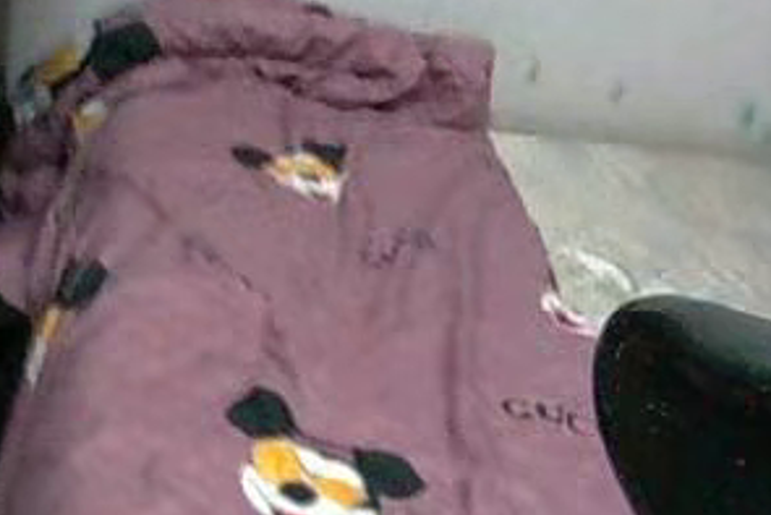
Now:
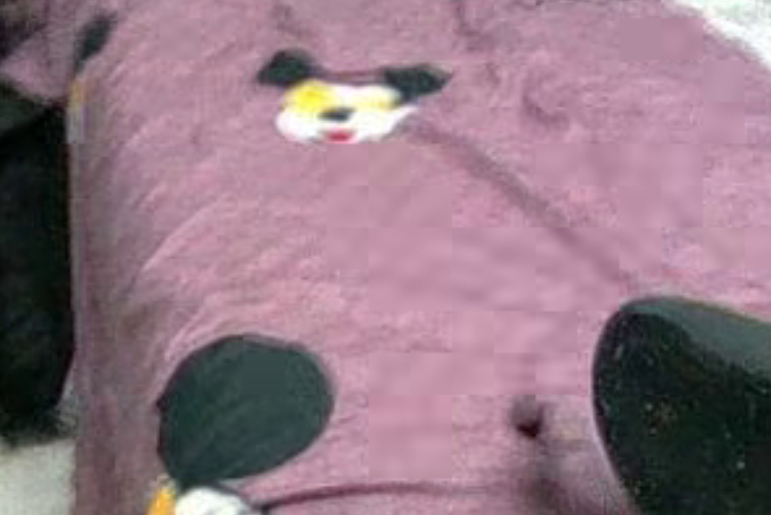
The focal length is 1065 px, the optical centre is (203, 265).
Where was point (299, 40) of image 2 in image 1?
[281, 377]
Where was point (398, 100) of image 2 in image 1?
[364, 498]
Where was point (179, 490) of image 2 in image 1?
out of view
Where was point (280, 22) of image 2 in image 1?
[268, 345]
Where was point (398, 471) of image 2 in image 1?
out of view
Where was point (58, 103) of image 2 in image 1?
[28, 319]
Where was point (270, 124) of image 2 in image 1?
[229, 479]
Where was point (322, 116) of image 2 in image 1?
[283, 490]
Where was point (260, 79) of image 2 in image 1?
[230, 416]
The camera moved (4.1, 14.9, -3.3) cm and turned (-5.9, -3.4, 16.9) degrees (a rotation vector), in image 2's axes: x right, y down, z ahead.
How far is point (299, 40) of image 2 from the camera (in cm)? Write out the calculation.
In image 1: (281, 377)
Lens distortion: small
With the camera's turn undone = (281, 377) rotated by (5.9, 3.4, -16.9) degrees = (357, 232)
Shift in y = 232 - 40 = 192 px
Pixels from centre = 232 - 265 = -33 px
Depth = (focal length · move down - pixels from centre · move ahead) / shift = (1065 · 14.9 - (-33) · (-3.3)) / 192 = (15868.5 - 108.9) / 192 = 15759.6 / 192 = 82.1 cm
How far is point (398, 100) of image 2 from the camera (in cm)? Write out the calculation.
In image 1: (364, 498)
Lens distortion: small
With the camera's turn undone = (364, 498) rotated by (5.9, 3.4, -16.9) degrees = (471, 323)
Shift in y = 323 - 100 = 223 px
Pixels from centre = 323 - 265 = 58 px
Depth = (focal length · move down - pixels from centre · move ahead) / shift = (1065 · 14.9 - 58 · (-3.3)) / 223 = (15868.5 - (-191.4)) / 223 = 16059.9 / 223 = 72.0 cm
